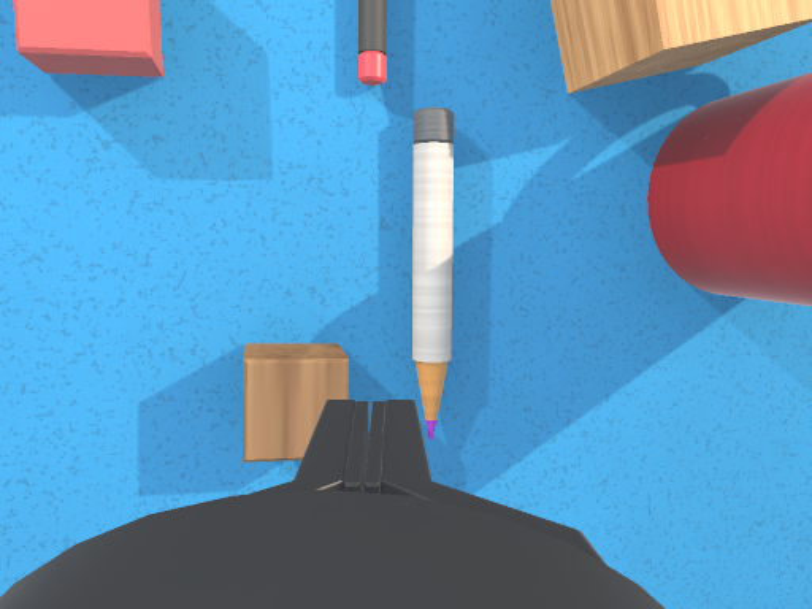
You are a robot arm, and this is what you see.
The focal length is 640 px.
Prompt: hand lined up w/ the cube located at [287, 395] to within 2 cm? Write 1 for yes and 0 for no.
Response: 0

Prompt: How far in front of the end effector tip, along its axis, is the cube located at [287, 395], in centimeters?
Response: Approximately 6.1 cm

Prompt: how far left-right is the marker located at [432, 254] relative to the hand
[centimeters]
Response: Right 1.4 cm

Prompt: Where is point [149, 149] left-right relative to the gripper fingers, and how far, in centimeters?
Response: Left 7.0 cm

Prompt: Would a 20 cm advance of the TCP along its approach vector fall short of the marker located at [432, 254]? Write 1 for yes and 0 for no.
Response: 0

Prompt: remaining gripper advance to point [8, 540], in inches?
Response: Approximately 2.3 in

